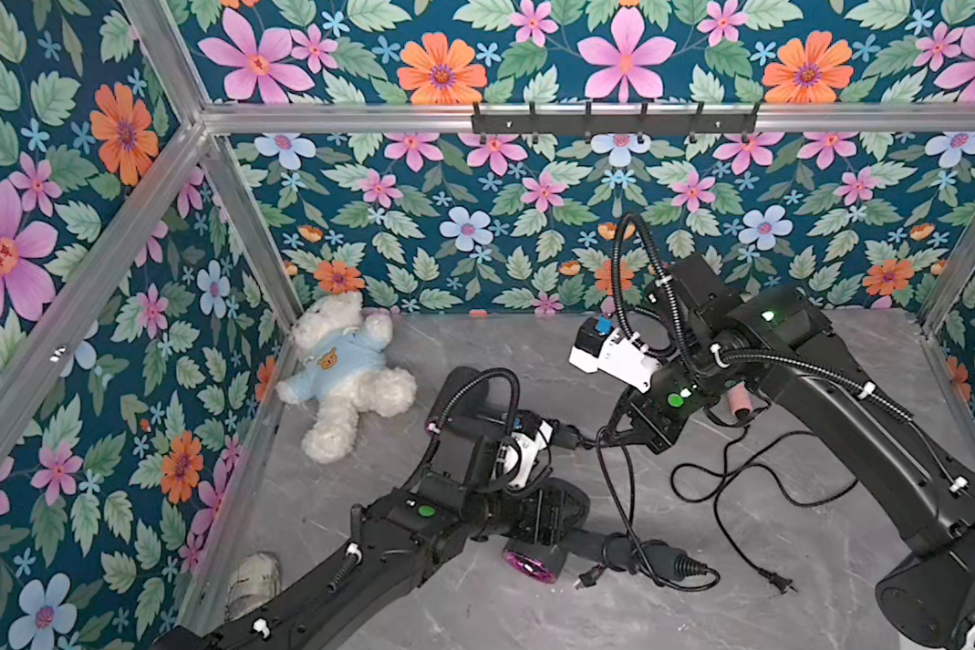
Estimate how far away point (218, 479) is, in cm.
103.3
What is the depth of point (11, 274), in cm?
67.0
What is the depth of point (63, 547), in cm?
73.7
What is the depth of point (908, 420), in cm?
50.4
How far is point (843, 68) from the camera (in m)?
0.911
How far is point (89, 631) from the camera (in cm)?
77.7
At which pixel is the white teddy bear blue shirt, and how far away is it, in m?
(346, 369), 1.052 m
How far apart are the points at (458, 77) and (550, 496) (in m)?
0.586
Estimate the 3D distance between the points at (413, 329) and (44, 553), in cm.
63.1
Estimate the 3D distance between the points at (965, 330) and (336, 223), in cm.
109.8
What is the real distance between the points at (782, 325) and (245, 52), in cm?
80.2
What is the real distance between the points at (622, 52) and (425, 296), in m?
0.559
